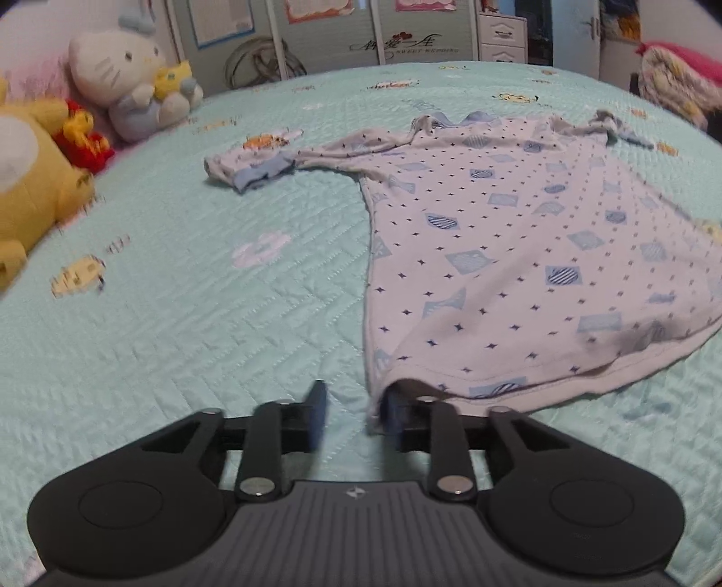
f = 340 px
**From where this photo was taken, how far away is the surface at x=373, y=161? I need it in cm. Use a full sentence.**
Relative to the camera, the surface at x=373, y=161 sits at a depth of 36.2 cm.

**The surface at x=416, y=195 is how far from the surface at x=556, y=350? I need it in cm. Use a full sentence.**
Measured point to point, the surface at x=556, y=350 and the surface at x=416, y=195 are 19.6 cm apart.

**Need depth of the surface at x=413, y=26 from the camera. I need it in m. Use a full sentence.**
Along the camera's viewing axis, the surface at x=413, y=26 is 1.669 m out.

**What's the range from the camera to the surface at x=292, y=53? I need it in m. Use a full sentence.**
The surface at x=292, y=53 sits 1.786 m from the camera.

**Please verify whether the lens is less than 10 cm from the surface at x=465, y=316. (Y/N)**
N

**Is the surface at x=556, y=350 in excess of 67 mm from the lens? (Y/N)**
Y

